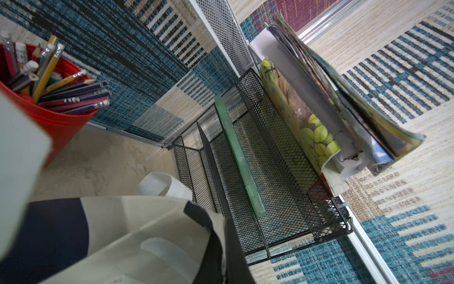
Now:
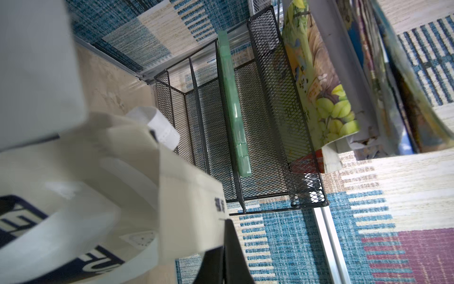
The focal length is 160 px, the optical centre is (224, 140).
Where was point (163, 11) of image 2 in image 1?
[173, 94]
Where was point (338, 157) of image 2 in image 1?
[341, 177]
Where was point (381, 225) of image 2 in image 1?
[447, 250]
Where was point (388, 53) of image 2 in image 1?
[335, 84]
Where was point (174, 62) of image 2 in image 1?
[186, 127]
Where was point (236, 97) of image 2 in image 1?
[237, 144]
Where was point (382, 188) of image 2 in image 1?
[426, 202]
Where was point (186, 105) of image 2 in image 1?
[202, 159]
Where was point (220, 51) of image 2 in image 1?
[218, 111]
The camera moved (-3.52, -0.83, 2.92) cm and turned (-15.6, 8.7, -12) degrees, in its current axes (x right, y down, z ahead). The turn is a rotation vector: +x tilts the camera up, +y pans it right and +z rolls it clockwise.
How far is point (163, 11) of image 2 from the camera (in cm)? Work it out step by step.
In image 1: (173, 94)
Lens distortion: small, but non-square pixels can throw off triangulation
Depth ~ 36.2 cm
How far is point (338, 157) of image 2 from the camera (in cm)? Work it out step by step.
In image 1: (341, 177)
Lens distortion: small
With the camera's turn undone = (341, 177) rotated by (15.6, -8.7, 12) degrees = (299, 150)
Disparity in x = 299 - 338 = -39 px
Pixels from centre = 299 - 224 = 75 px
Depth = (focal length * move right - pixels from centre * move ahead) / disparity = (160 * (-3.52) - 75 * 2.92) / (-39) = (-563.2 - 219) / (-39) = -782.2 / (-39) = 20.1 cm
